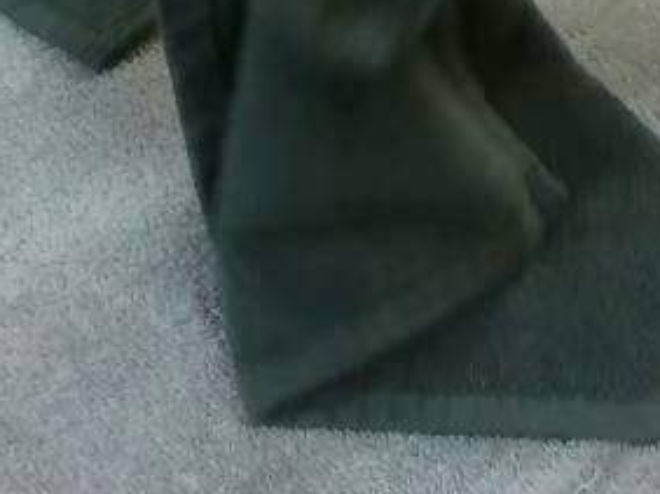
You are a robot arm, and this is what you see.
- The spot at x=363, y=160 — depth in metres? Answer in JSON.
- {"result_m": 0.435}
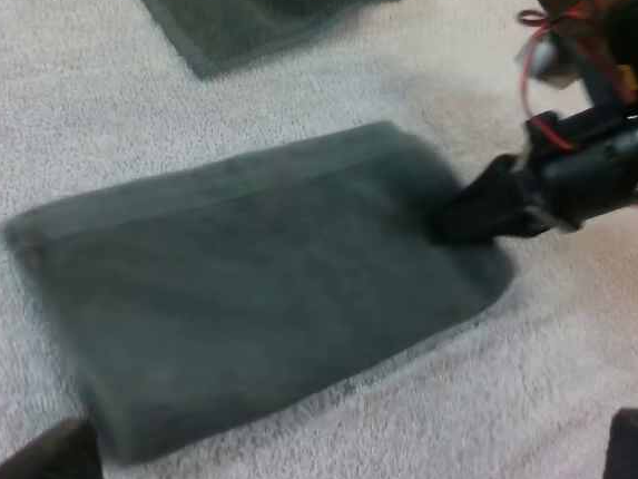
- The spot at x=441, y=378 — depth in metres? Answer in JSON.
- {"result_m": 0.418}
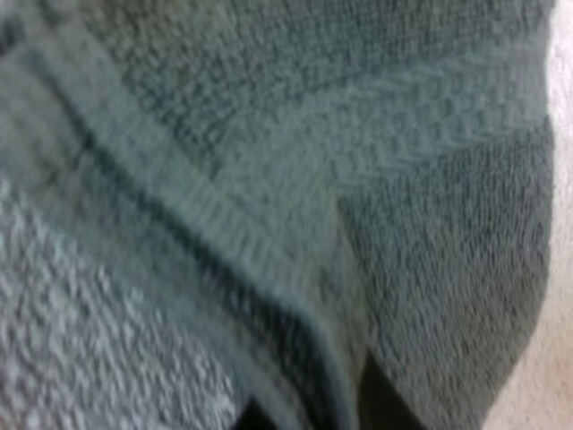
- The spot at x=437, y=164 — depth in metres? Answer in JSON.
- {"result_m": 0.135}
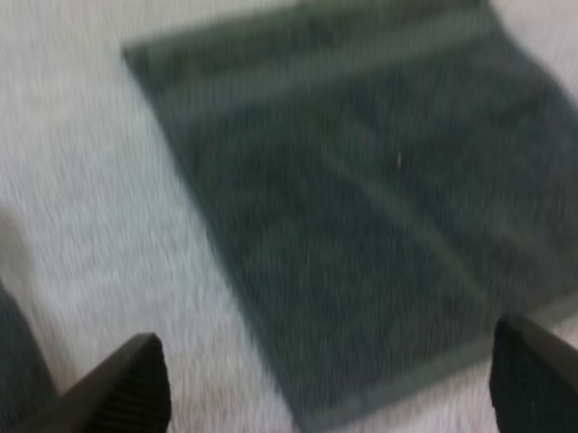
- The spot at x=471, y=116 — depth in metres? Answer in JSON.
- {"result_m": 0.379}
